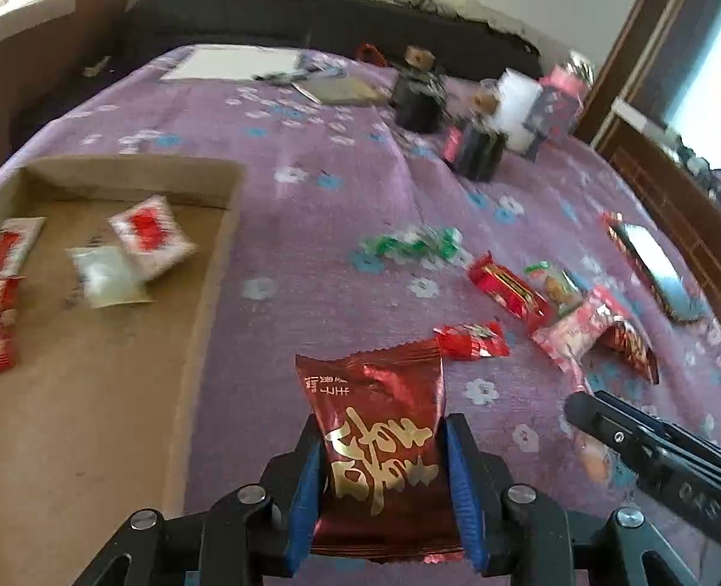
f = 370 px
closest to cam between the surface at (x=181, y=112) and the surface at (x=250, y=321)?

surface at (x=250, y=321)

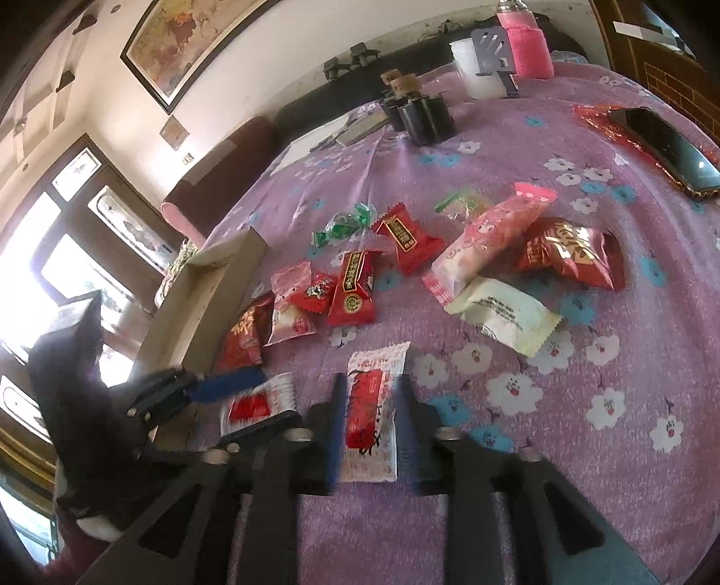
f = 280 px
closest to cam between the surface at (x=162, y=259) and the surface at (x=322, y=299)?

surface at (x=322, y=299)

